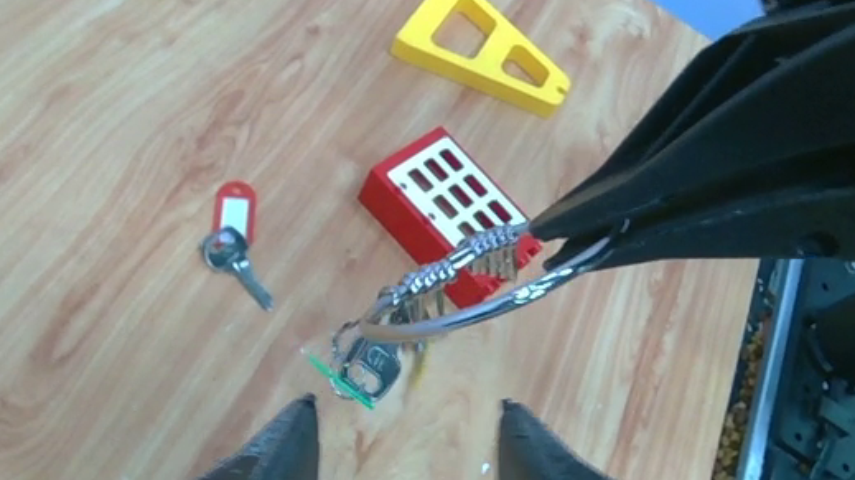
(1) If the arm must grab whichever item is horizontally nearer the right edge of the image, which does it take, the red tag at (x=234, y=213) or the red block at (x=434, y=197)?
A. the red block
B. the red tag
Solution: A.
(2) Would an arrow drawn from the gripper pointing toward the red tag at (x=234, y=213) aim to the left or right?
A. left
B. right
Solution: A.
